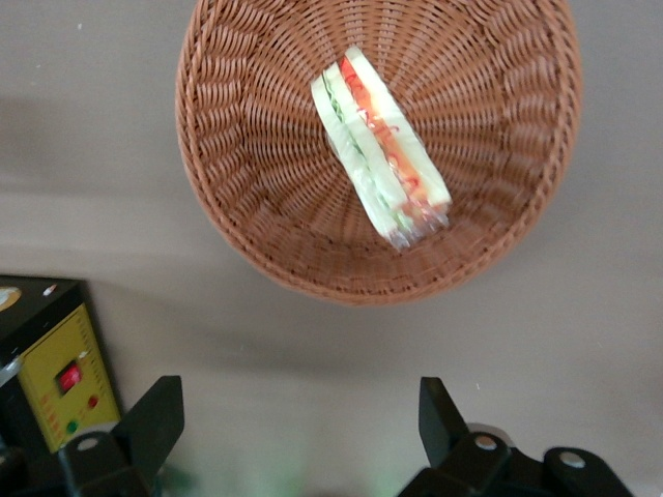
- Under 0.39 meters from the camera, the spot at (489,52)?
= yes
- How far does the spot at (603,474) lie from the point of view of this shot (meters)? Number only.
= 0.091
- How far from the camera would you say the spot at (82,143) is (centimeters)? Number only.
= 37.9
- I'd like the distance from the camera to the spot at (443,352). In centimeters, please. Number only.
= 44.3
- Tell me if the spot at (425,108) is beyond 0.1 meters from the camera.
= yes
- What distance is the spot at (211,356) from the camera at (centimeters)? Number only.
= 47.9
